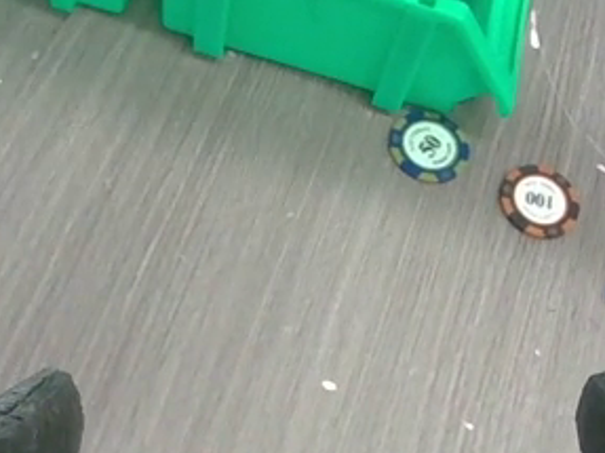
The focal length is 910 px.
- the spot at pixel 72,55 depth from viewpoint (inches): 17.4
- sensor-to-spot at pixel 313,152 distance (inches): 17.2
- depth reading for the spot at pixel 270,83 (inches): 17.8
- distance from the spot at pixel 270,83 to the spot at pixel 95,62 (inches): 3.3
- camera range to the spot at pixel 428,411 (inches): 15.1
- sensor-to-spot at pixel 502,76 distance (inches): 16.5
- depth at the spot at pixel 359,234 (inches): 16.5
